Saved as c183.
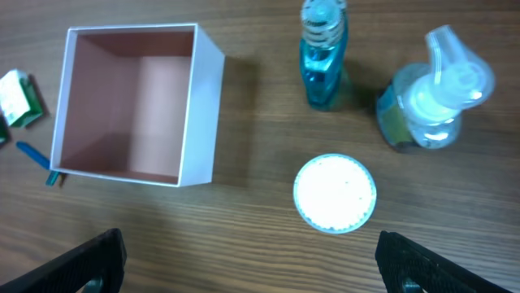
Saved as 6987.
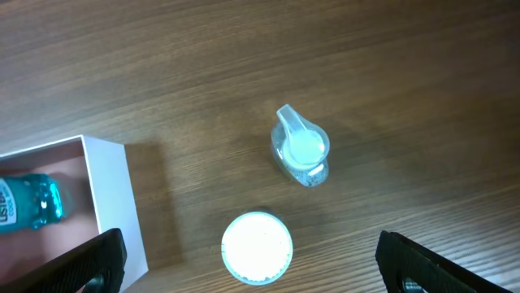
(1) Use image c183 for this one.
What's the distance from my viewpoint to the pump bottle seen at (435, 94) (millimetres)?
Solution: About 190 millimetres
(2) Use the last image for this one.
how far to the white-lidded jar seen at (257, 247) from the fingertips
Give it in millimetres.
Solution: About 223 millimetres
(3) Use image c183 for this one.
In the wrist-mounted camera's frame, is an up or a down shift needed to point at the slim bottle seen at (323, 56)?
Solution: Up
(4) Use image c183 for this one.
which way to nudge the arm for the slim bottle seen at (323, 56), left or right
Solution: Right
